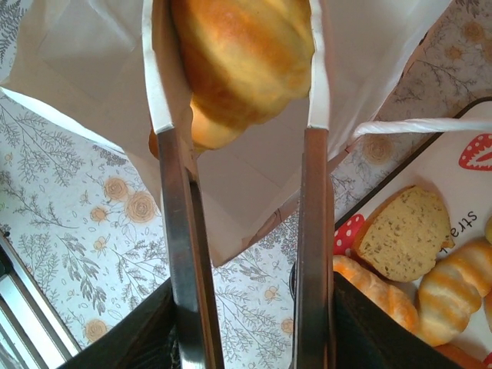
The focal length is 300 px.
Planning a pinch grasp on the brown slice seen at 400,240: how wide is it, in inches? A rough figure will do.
roughly 4 in
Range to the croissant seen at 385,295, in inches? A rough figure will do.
roughly 12 in
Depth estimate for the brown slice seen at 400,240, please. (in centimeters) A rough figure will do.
roughly 33 cm
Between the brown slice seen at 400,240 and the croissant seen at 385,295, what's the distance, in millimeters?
roughly 65 mm
